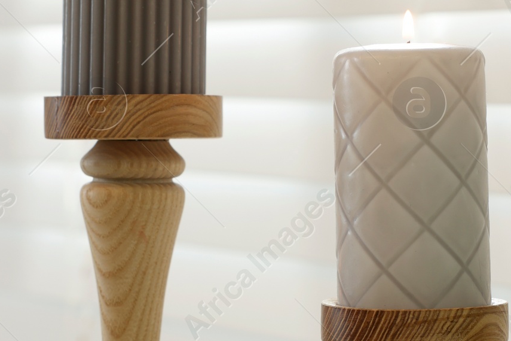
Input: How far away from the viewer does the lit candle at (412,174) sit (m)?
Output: 0.778 m.
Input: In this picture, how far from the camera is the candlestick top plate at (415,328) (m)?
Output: 0.767 m.
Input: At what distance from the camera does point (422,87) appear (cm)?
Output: 77.7 cm.
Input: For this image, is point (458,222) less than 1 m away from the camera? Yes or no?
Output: Yes.
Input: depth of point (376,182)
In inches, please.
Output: 30.9 in.
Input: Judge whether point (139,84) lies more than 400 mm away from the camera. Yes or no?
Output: Yes.
